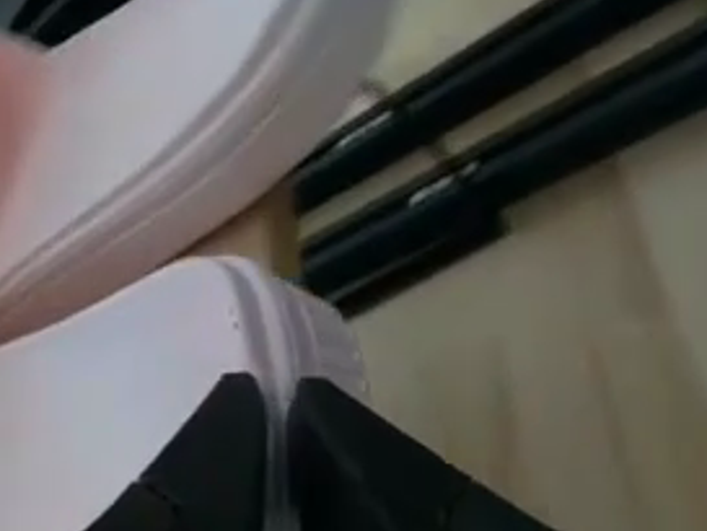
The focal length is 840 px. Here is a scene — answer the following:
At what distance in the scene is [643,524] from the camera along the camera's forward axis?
0.864 ft

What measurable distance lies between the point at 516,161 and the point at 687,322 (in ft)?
0.299

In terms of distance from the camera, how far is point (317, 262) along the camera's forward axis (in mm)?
382

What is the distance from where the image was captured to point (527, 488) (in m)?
0.290

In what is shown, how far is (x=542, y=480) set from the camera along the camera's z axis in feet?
0.947

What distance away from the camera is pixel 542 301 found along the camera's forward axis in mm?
323

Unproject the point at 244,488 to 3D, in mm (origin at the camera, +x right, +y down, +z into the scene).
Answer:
(-10, 20, 73)

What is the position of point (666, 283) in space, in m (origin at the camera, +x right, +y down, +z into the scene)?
(0.100, 0.006, 0.297)

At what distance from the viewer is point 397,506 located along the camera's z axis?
72 millimetres

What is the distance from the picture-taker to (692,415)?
0.887ft

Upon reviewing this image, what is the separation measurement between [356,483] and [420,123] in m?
0.319

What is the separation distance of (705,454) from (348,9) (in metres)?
0.172

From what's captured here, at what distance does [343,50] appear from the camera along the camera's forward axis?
0.175 meters

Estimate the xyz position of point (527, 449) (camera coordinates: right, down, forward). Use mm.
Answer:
(57, 62, 297)

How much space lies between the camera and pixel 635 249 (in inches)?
12.23
